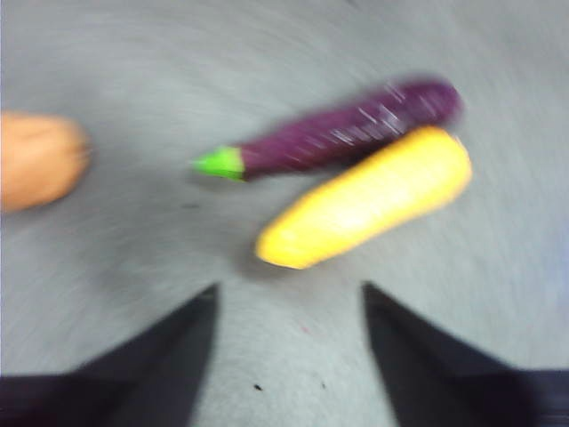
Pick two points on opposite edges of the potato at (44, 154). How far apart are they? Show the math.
Real size ~ 5.6 cm
Edges: (44, 115), (44, 203)
Size in the image = 203 - 115 = 88 px
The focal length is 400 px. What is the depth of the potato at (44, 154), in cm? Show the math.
Distance from the camera = focal length * real size / size in the image = 400 * 5.6 / 88 = 25.5 cm
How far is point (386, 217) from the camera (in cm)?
23.6
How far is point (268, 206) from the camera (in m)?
0.28
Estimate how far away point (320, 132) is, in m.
0.26
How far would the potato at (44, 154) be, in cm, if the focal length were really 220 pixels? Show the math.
Distance from the camera = focal length * real size / size in the image = 220 * 5.6 / 88 = 14.0 cm
